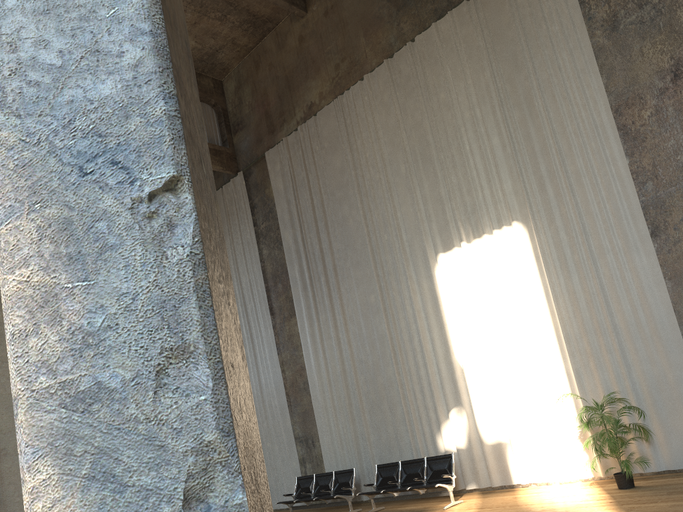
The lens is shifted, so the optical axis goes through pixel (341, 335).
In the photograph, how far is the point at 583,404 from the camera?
919 centimetres

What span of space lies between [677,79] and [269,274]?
372 inches

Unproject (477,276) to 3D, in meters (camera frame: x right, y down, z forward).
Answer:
(2.46, -1.06, 10.57)

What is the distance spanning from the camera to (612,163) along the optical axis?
892cm

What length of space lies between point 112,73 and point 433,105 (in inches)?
437

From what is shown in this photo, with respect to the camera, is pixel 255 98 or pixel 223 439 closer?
pixel 223 439

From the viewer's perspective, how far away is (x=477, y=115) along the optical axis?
10479 millimetres

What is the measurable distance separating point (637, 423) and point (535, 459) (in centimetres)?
178

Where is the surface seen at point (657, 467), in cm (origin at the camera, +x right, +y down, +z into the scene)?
(460, 192, 853)

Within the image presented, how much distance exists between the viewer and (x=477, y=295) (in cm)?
1048

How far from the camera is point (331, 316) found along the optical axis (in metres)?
13.0

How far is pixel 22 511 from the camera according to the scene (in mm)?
3858

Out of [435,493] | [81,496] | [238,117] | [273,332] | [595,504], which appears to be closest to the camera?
[81,496]

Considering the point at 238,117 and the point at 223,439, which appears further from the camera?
the point at 238,117

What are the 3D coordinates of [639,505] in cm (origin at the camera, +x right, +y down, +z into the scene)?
(351, 201, 690)

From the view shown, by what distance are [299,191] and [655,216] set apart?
7.74m

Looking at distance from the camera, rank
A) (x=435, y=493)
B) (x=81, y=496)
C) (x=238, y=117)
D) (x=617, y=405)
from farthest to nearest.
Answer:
1. (x=238, y=117)
2. (x=435, y=493)
3. (x=617, y=405)
4. (x=81, y=496)

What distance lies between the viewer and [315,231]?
43.7 feet

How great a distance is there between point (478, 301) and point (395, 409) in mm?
2878

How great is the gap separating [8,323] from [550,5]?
10898 millimetres

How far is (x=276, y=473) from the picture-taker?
14480mm

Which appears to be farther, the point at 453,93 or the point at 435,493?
the point at 453,93

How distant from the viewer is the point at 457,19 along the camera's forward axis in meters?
10.7
